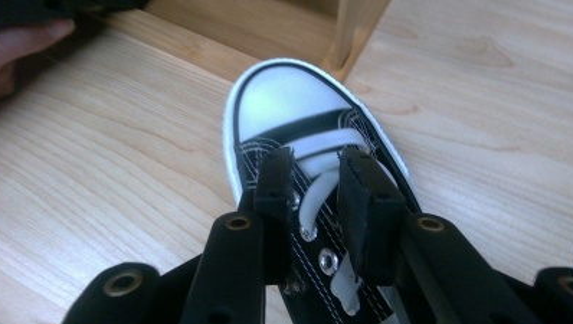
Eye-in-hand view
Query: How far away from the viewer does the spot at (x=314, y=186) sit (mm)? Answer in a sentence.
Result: Seen from the camera, the spot at (x=314, y=186) lies at a depth of 121 mm.
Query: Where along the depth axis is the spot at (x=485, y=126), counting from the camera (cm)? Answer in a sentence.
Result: In camera coordinates, the spot at (x=485, y=126) has a depth of 20.1 cm.
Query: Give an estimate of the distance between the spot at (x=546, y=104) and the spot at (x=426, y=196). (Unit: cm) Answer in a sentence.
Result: The spot at (x=546, y=104) and the spot at (x=426, y=196) sit about 10.5 cm from each other.
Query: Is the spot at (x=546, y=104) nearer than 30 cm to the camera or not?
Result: yes
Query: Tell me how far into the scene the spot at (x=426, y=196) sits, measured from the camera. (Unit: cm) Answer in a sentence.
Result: The camera is separated from the spot at (x=426, y=196) by 18.8 cm.
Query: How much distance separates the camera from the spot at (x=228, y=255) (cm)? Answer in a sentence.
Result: The distance from the camera to the spot at (x=228, y=255) is 6.2 cm.
